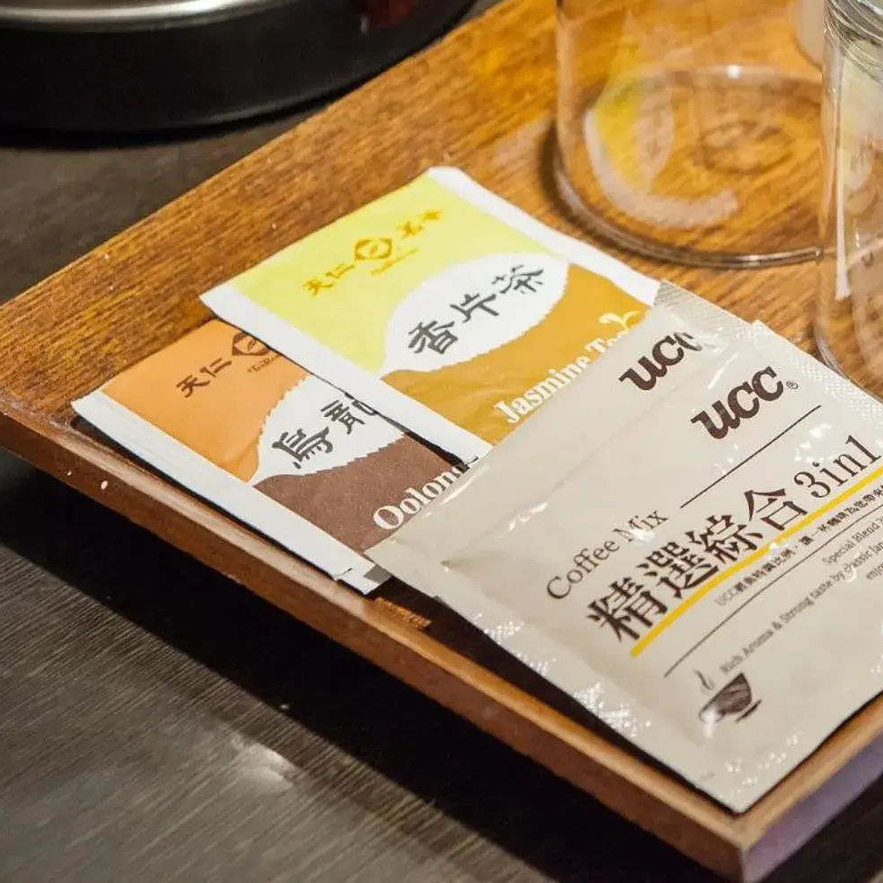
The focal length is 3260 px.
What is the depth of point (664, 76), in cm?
71.0
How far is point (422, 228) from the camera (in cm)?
66.2
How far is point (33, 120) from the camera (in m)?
0.70
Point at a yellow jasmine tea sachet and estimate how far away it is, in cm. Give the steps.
Position in the image: (441, 307)
Edges: (206, 295), (638, 318)
Apparent span = √((638 - 206)² + (318 - 295)²) = 433 px
Actual span ≈ 8.5 cm
Distance = focal length × actual span / apparent span = 3260 × 8.5 / 433 = 64.0 cm
